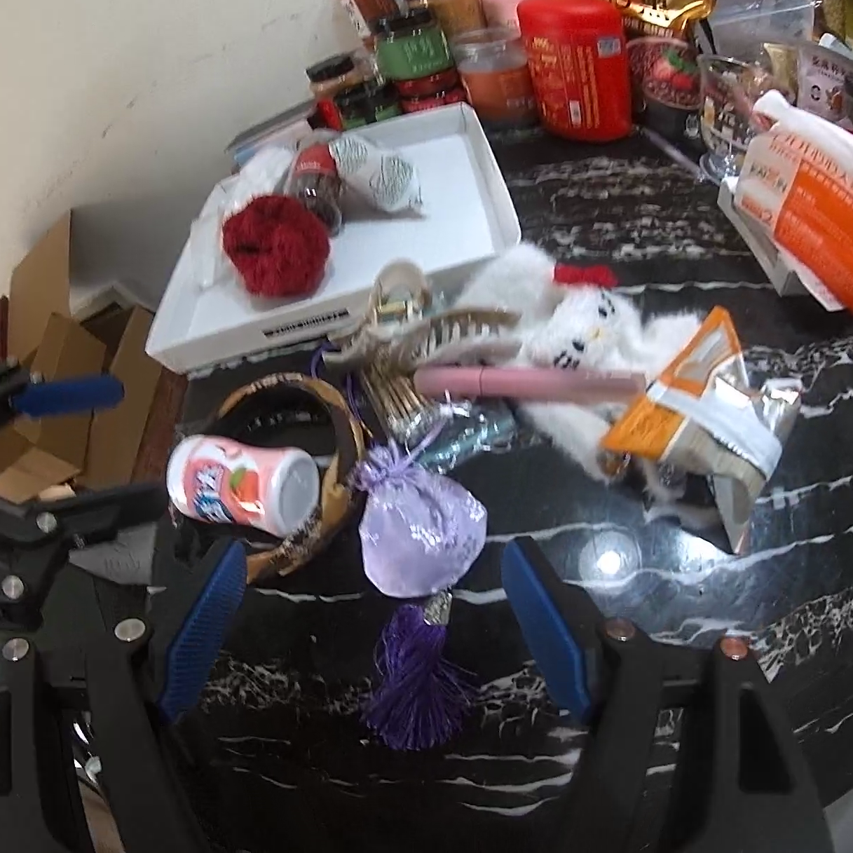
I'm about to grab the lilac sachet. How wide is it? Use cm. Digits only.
6.3
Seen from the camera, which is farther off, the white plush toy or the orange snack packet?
white plush toy
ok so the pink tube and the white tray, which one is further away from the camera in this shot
white tray
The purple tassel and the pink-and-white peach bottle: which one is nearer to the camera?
purple tassel
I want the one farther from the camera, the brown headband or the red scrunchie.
red scrunchie
